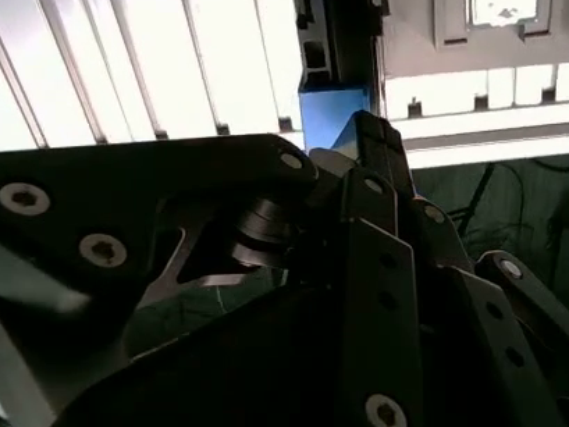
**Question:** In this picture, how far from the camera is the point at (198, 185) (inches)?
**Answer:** 3.7 in

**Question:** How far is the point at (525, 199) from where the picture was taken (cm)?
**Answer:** 131.6 cm

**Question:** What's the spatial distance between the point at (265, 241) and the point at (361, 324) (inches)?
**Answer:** 1.5 in

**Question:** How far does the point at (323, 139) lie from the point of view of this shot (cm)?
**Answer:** 16.7 cm

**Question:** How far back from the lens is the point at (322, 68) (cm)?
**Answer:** 15.8 cm

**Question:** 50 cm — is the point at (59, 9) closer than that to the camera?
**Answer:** Yes

